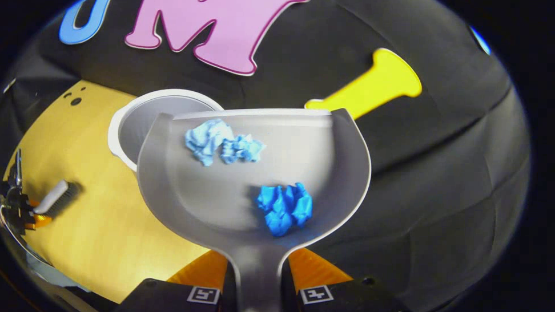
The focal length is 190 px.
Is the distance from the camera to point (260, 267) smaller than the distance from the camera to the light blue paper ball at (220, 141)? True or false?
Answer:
true
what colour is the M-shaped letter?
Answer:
The M-shaped letter is pink.
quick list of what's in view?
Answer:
A dustpan with crumpled paper in it, a round bin, some large letter shapes and part of a gripper.
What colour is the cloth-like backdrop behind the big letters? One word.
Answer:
Black
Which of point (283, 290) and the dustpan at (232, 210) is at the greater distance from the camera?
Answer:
dustpan at (232, 210)
